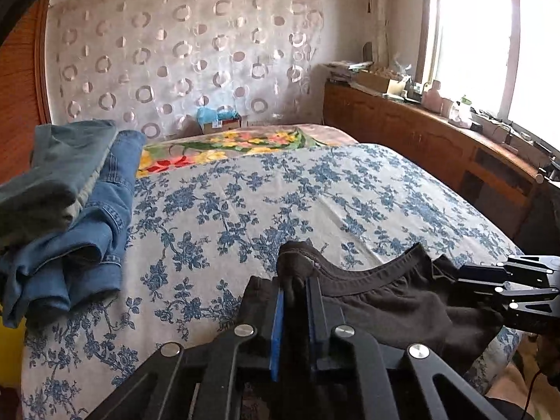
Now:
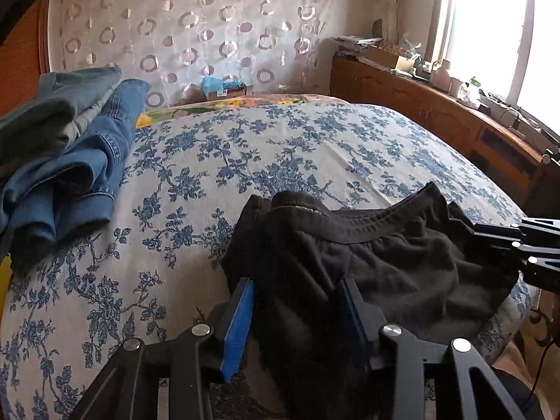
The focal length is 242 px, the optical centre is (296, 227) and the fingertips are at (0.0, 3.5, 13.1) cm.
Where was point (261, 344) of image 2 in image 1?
[269, 405]
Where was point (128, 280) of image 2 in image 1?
[146, 350]
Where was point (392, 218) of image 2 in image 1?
[383, 274]
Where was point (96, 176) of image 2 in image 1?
[103, 253]
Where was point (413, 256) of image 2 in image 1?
[404, 306]
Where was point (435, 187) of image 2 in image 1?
[422, 246]
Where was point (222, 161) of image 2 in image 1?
[222, 225]
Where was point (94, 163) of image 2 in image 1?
[101, 241]
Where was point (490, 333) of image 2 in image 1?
[474, 379]
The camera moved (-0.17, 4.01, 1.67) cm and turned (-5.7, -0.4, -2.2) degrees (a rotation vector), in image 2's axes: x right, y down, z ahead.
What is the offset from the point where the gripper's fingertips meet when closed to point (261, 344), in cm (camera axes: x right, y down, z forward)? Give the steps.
Same point in image 1: (269, 405)
Lens distortion: too large to triangulate
Estimated depth ≈ 11.9 cm
Right of the camera ≈ -1.9 cm
Down from the camera ≈ 6.3 cm
Offset = (right, down, depth) − fingertips = (-1.9, 6.3, 11.9) − (0.0, 3.5, 13.1) = (-1.9, 2.8, -1.2) cm
Between the fingers? no
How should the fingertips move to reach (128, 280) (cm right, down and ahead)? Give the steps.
Same point in image 1: (146, 350)
Lens distortion: too large to triangulate
Estimated depth ≈ 13.8 cm
Right of the camera ≈ -11.9 cm
Down from the camera ≈ 3.8 cm
Offset = (right, down, depth) − fingertips = (-11.9, 3.8, 13.8) − (0.0, 3.5, 13.1) = (-11.9, 0.3, 0.7) cm
Between the fingers? no
